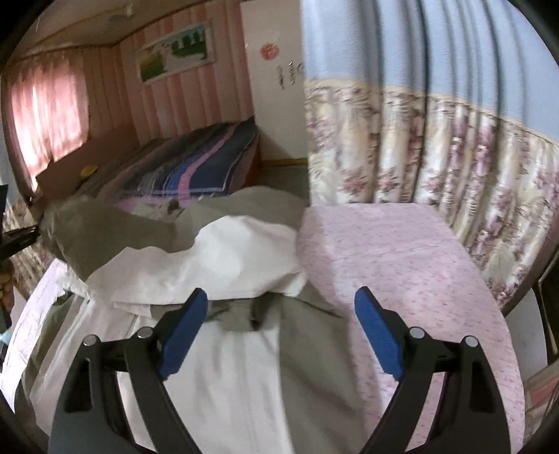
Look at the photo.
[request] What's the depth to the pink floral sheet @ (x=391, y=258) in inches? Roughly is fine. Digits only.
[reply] 11
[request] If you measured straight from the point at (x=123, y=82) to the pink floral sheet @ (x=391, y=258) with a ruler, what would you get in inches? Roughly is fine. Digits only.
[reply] 162
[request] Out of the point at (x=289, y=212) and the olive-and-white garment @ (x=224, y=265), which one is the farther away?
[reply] point at (x=289, y=212)
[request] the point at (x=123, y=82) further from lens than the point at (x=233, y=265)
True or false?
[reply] true
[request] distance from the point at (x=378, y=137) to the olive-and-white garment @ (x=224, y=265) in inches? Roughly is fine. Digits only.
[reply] 14
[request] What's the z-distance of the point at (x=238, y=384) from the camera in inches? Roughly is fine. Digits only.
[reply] 7
